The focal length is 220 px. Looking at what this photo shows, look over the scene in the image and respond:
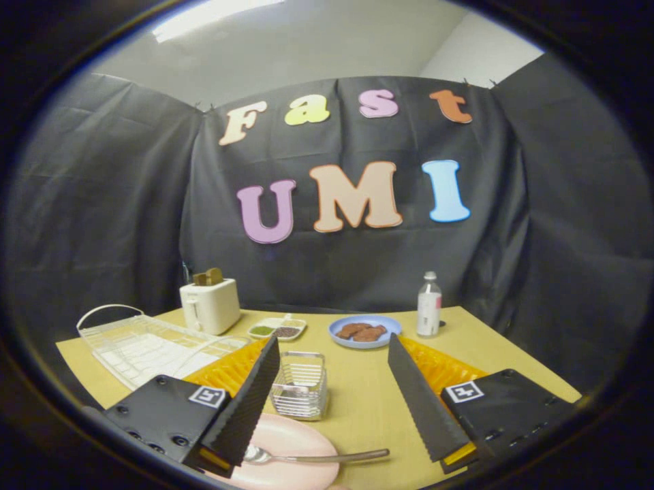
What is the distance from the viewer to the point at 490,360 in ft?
1.025

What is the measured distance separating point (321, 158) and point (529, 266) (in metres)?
1.066

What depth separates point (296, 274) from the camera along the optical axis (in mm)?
957

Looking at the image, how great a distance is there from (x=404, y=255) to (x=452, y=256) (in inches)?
7.64

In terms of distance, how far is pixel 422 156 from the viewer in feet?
2.714

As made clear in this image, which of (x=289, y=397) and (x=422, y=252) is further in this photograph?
(x=422, y=252)

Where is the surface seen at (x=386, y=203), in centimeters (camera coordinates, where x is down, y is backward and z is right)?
(-19.5, -86.3, 23.8)

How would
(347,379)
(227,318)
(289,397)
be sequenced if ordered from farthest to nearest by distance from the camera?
(227,318) > (347,379) > (289,397)

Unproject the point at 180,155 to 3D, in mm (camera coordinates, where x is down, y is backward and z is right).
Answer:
(-601, -988, -850)

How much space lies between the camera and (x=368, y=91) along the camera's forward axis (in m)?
0.884

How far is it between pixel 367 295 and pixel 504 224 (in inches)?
26.68

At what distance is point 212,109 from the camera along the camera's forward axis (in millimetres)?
1101

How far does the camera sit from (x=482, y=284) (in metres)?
0.731

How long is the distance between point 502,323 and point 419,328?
0.575 meters

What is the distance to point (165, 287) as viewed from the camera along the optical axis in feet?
2.918

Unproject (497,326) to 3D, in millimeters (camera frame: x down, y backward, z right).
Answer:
(402, -701, 743)

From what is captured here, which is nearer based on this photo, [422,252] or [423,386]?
[423,386]

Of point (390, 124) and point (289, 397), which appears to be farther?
point (390, 124)

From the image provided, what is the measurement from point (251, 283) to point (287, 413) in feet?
2.751

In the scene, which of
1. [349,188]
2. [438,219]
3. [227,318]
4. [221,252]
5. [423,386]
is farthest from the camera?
[221,252]

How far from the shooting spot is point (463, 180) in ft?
2.530

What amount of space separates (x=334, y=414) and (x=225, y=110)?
1679mm

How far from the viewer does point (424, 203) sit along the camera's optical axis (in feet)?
2.704
